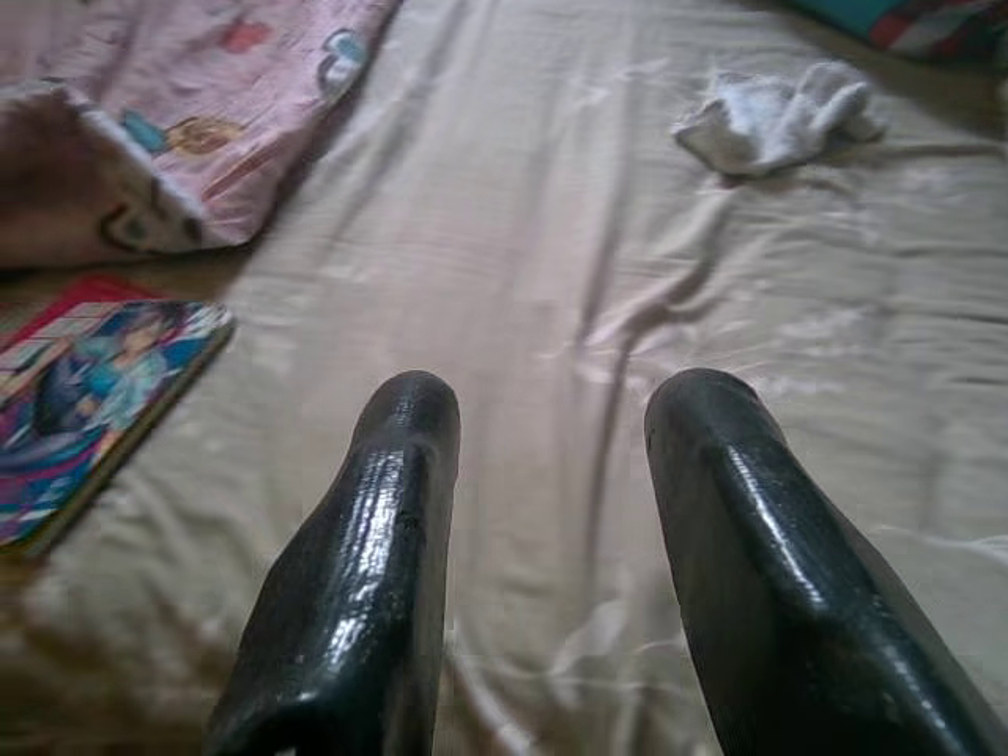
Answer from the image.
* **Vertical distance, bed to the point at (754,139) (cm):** 1.8
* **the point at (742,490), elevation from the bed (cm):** 30.4
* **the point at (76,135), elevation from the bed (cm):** 8.5
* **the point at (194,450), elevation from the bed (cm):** 0.0
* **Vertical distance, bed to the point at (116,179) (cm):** 6.3
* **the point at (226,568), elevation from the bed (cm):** 0.0
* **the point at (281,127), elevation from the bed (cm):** 4.3
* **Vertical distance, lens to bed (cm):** 36.7
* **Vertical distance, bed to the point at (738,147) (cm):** 1.5
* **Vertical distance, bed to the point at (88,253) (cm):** 1.8
